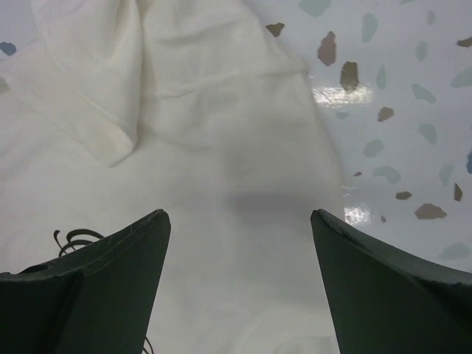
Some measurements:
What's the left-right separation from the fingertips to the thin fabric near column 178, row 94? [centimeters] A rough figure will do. For the thin fabric near column 178, row 94: 4 cm to the left.
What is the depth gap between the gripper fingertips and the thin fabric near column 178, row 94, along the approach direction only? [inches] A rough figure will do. 4 in.
